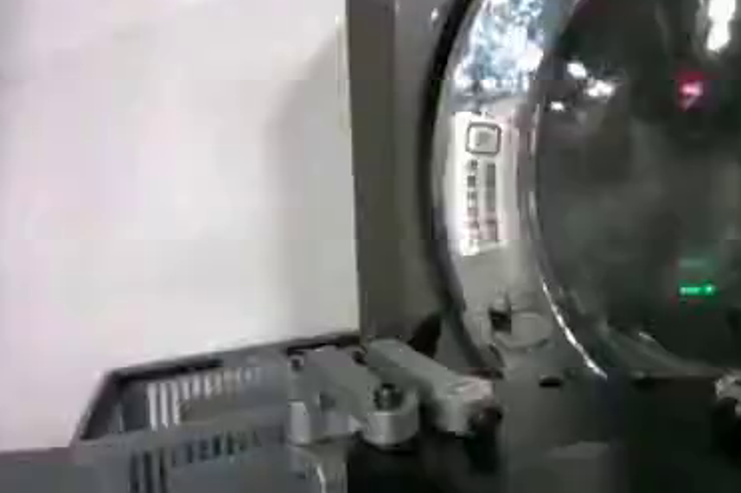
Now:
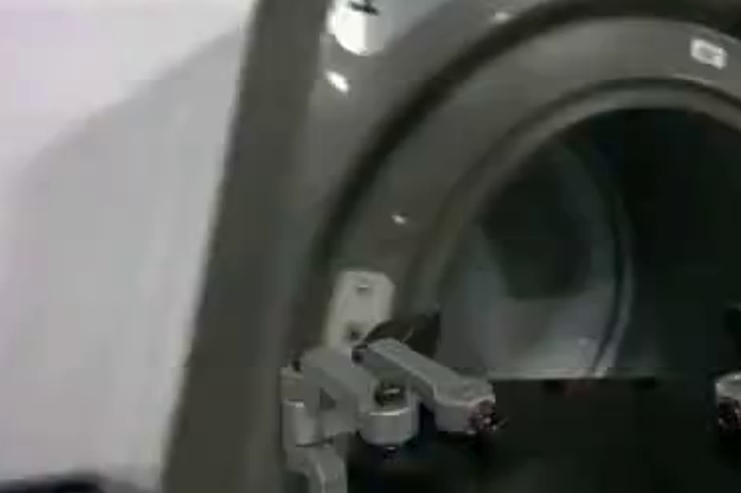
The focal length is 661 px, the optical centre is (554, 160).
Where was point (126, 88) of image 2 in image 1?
[321, 33]
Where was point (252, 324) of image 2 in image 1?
[384, 171]
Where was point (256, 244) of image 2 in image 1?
[376, 112]
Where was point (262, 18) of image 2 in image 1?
out of view
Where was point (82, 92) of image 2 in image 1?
[292, 43]
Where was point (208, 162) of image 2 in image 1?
hidden
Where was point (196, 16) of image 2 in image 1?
out of view
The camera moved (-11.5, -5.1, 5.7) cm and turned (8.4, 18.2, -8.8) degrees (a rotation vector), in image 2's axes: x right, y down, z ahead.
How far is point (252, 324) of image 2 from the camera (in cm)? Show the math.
Same point in image 1: (384, 171)
Lens distortion: small
Corrected for the turn = (384, 171) rotated by (-8.4, -18.2, 8.8) degrees = (120, 230)
Shift in x = 120 - 252 = -132 px
Pixels from centre = 120 - 554 = -434 px
Depth = (focal length · move right - pixels from centre · move ahead) / shift = (661 · (-11.5) - (-434) · 5.7) / (-132) = (-7601.5 - (-2473.8)) / (-132) = -5127.7 / (-132) = 38.8 cm
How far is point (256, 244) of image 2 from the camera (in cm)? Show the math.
Same point in image 1: (376, 112)
Lens distortion: small
Corrected for the turn = (376, 112) rotated by (-8.4, -18.2, 8.8) degrees = (126, 161)
Shift in x = 126 - 256 = -130 px
Pixels from centre = 126 - 554 = -428 px
Depth = (focal length · move right - pixels from centre · move ahead) / shift = (661 · (-11.5) - (-428) · 5.7) / (-130) = (-7601.5 - (-2439.6)) / (-130) = -5161.9 / (-130) = 39.7 cm
